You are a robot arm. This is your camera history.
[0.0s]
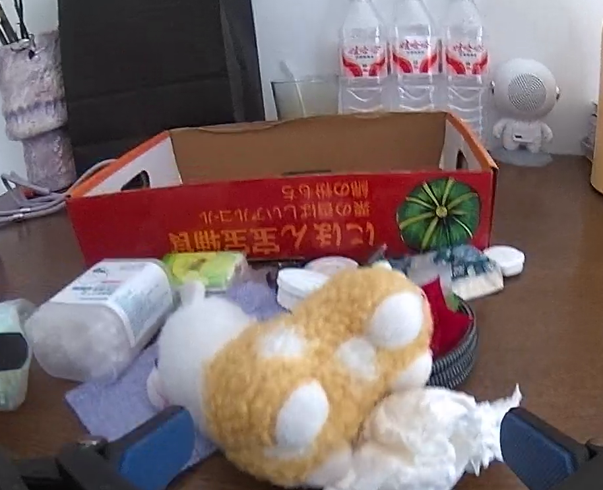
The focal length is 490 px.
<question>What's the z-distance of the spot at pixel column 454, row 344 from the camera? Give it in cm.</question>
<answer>23.0 cm.</answer>
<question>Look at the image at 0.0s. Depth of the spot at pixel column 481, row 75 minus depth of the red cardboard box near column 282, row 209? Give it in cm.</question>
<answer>20.0 cm.</answer>
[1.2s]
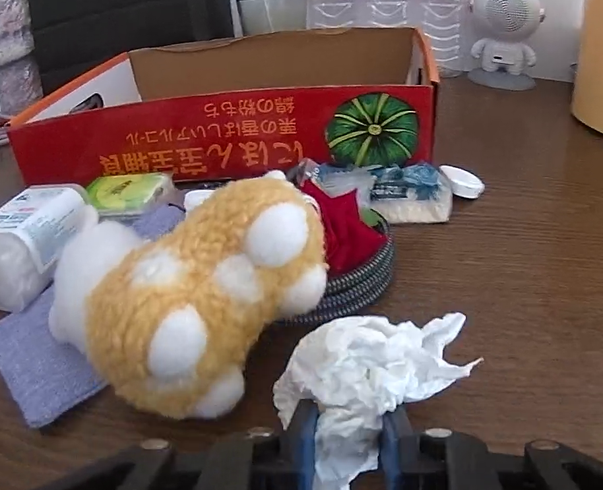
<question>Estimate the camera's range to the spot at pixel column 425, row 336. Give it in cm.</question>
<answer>14.0 cm.</answer>
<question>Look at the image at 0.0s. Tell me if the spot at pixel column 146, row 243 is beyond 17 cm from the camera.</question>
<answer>Yes.</answer>
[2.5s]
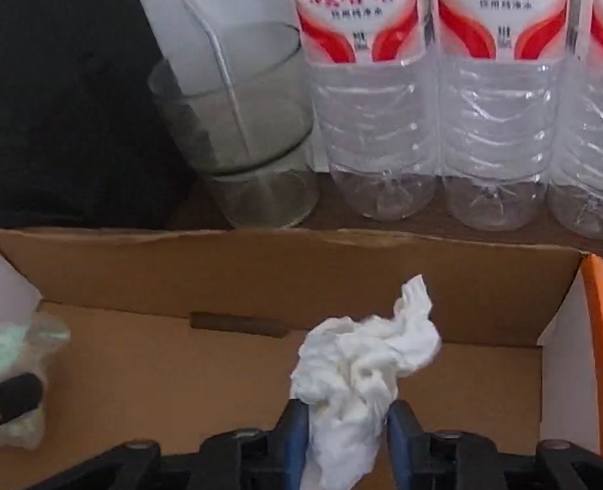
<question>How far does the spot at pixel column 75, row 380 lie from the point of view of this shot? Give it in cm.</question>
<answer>25.5 cm.</answer>
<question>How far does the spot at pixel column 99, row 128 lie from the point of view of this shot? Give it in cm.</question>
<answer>25.9 cm.</answer>
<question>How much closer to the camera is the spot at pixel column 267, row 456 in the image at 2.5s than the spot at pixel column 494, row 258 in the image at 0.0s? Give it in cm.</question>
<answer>21.5 cm.</answer>
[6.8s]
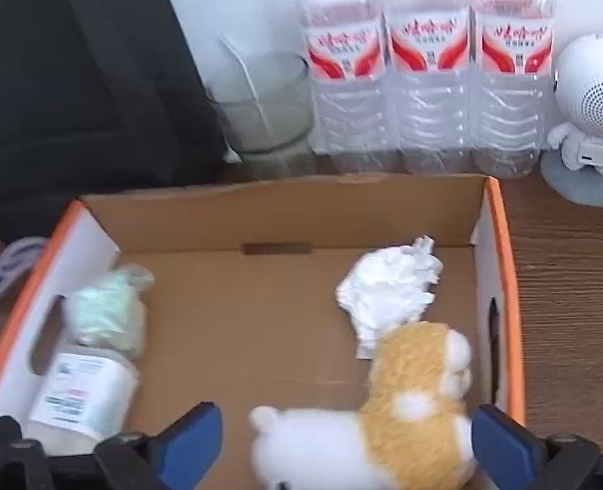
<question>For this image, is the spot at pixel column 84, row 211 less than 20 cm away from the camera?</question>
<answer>No.</answer>
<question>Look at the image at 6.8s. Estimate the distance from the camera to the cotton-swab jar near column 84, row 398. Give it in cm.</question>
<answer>28.8 cm.</answer>
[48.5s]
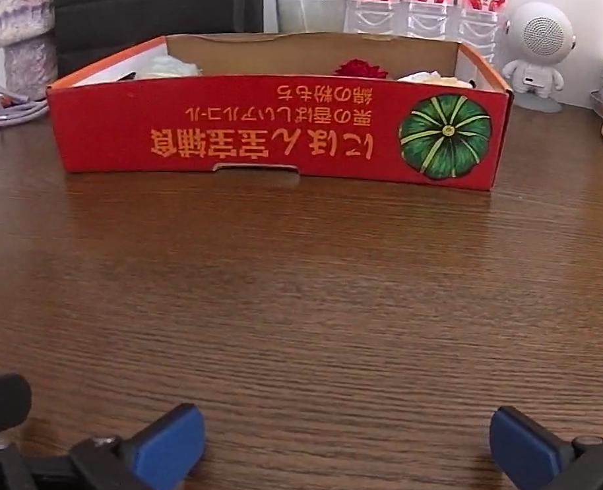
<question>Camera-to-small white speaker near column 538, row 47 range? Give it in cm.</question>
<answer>48.8 cm.</answer>
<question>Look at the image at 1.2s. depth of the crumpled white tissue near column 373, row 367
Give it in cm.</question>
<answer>13.1 cm.</answer>
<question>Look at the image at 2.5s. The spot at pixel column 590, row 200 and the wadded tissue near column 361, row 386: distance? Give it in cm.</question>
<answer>18.0 cm.</answer>
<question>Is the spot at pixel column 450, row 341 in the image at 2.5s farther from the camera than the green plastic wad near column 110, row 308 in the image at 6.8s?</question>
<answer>No.</answer>
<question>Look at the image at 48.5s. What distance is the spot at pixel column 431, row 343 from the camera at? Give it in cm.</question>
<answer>19.3 cm.</answer>
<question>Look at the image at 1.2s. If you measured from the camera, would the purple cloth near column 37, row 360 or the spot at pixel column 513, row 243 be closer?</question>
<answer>The purple cloth near column 37, row 360.</answer>
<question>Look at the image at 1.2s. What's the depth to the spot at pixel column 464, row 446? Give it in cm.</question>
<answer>8.6 cm.</answer>
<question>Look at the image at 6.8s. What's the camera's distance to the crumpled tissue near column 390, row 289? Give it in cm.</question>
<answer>30.9 cm.</answer>
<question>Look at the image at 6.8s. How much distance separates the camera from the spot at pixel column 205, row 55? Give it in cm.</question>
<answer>41.9 cm.</answer>
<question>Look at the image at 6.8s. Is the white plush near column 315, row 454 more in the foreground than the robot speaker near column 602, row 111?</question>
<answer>Yes.</answer>
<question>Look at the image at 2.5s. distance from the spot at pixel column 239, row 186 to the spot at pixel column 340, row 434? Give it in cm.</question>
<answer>17.5 cm.</answer>
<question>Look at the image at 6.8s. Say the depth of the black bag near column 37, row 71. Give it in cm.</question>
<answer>31.8 cm.</answer>
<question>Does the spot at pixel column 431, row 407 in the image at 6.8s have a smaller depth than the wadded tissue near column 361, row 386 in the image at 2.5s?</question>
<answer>No.</answer>
